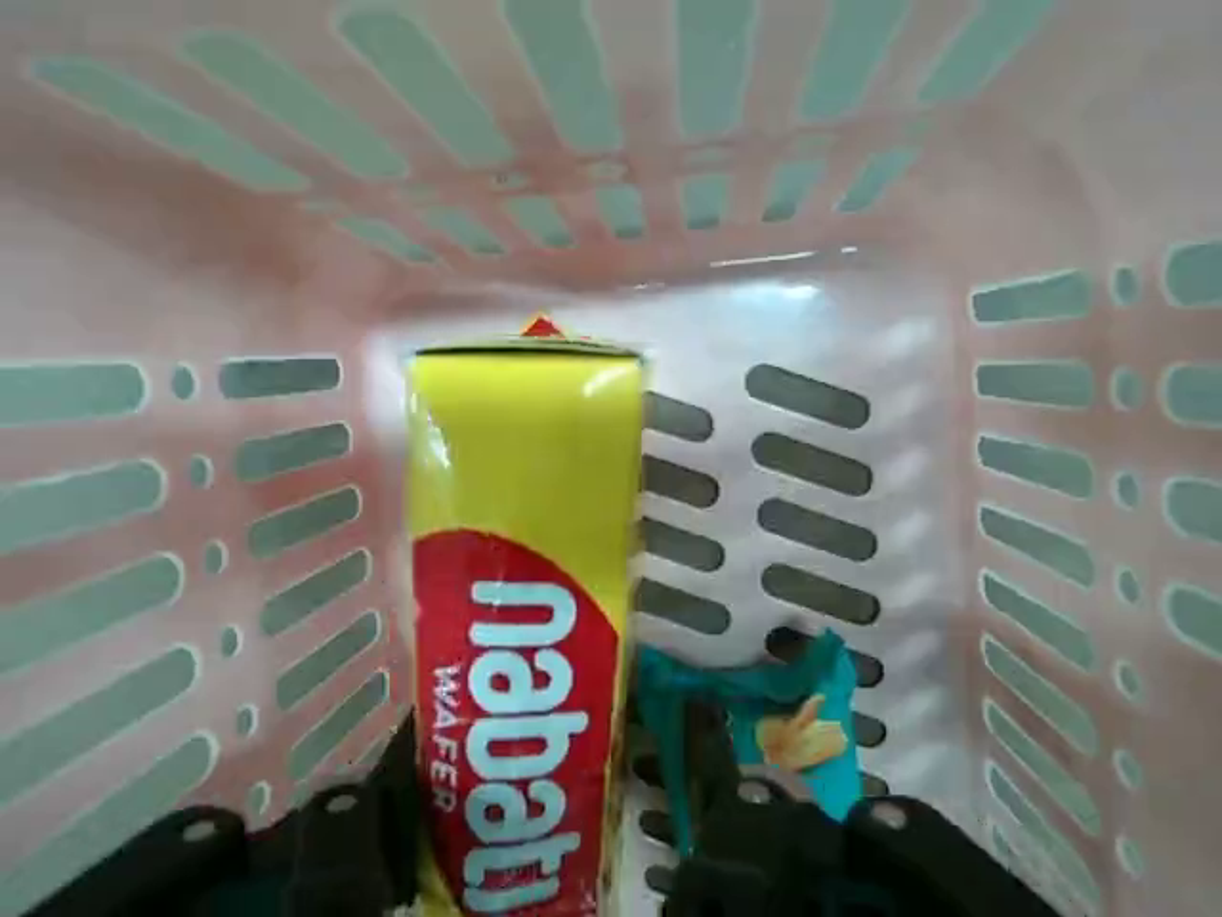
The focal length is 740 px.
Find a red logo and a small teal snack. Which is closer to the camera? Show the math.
Red logo: pixel (516, 648), depth ≈ 10.3 cm
Small teal snack: pixel (787, 707), depth ≈ 17.5 cm
Compare the depths: 10.3 < 17.5
Closer to the camera: red logo
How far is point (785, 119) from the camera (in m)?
0.108
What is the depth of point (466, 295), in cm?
19.7
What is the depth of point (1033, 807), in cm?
16.7
